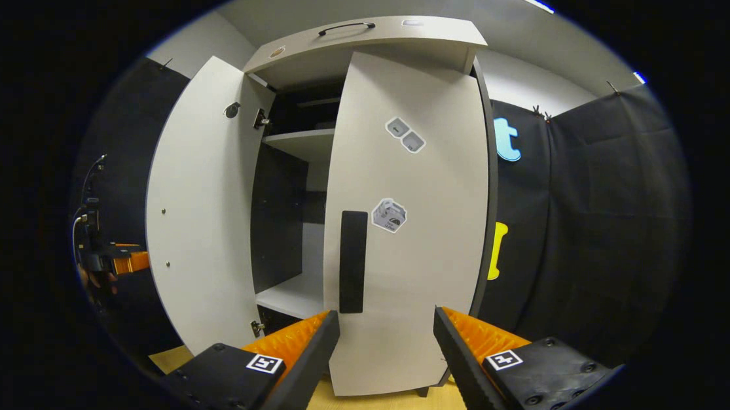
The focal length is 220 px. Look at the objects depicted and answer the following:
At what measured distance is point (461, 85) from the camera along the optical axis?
1.079 feet

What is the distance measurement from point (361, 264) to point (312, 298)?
30.6 centimetres

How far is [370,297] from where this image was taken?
30.6 cm

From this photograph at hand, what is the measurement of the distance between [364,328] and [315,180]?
560 millimetres

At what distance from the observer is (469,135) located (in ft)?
1.05

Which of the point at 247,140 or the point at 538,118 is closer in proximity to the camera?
the point at 247,140

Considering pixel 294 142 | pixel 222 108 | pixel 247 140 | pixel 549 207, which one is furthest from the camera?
pixel 549 207

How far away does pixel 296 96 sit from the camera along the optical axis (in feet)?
1.62

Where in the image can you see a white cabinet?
(366, 36)

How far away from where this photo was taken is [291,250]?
2.081 feet

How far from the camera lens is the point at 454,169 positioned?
320mm

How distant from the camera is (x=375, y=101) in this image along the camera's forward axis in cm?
31.7

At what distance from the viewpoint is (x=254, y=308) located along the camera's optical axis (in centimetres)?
41.6

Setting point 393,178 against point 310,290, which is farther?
point 310,290

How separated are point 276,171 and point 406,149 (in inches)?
14.56

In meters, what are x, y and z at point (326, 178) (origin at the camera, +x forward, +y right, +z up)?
(0.725, -0.136, 0.105)

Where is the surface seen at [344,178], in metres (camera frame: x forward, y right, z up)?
(0.310, -0.031, 0.045)

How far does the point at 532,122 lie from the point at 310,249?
1442 millimetres
